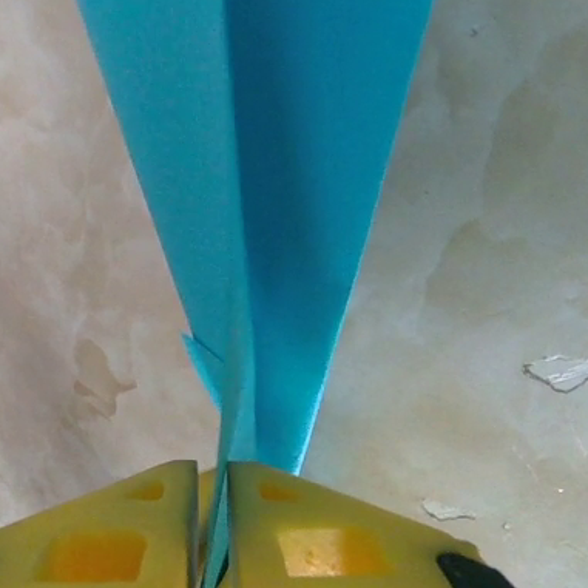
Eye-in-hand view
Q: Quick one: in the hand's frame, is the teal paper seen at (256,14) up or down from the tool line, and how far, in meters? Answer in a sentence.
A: Seen from the wrist camera, the teal paper seen at (256,14) sits off the gripper axis vertically, at 0.065 meters up.
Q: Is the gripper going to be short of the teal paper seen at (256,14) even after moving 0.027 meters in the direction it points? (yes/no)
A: Yes
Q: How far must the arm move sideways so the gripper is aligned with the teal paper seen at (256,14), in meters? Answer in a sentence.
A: The lateral offset of the teal paper seen at (256,14) from the gripper fingertips is 0.008 meters to the right.
